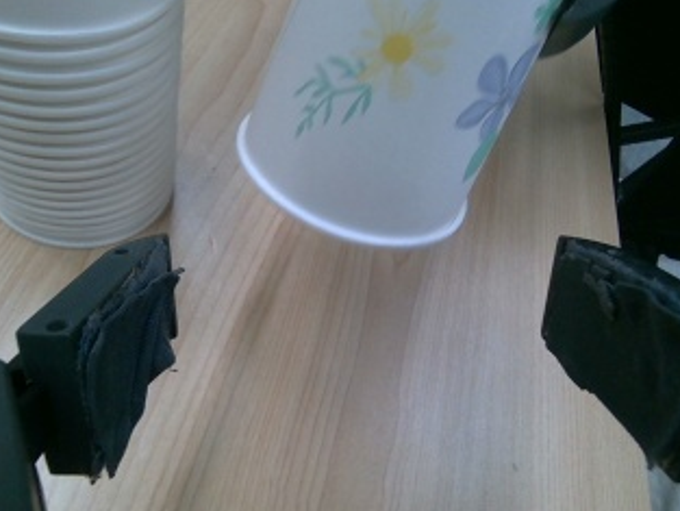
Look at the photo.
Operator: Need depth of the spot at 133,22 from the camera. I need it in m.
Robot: 0.112 m
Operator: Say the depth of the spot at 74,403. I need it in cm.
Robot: 6.1 cm
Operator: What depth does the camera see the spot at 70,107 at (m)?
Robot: 0.120 m
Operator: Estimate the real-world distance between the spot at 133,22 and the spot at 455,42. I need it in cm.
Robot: 7.8 cm
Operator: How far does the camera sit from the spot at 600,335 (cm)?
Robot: 8.8 cm
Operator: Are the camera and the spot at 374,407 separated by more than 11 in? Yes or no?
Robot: no
